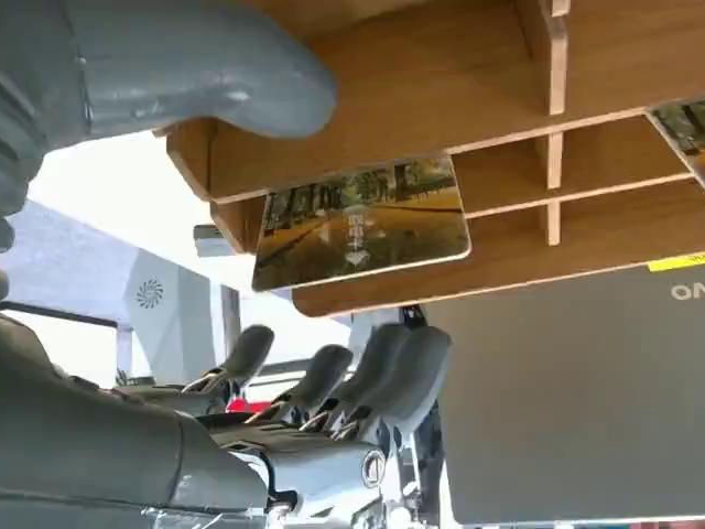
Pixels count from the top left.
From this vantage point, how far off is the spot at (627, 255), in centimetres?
about 15.6 cm
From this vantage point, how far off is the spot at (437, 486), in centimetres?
about 181.3 cm
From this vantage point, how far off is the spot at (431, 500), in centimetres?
about 180.0 cm
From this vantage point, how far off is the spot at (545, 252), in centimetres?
about 16.4 cm
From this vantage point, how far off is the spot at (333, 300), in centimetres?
about 17.8 cm
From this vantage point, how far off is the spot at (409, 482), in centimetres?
about 185.7 cm
